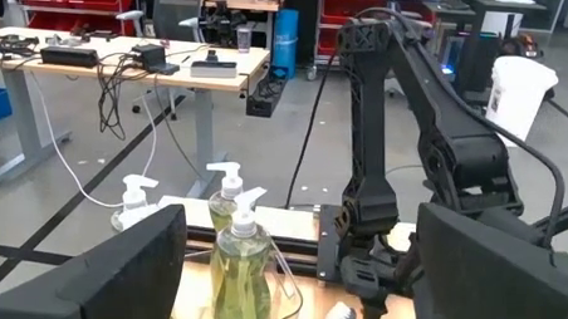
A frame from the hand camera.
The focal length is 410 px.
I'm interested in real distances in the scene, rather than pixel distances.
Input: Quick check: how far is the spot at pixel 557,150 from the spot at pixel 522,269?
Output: 375 centimeters.
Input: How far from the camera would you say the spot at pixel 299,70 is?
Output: 443 centimeters.
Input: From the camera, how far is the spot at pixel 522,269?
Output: 7 centimeters.
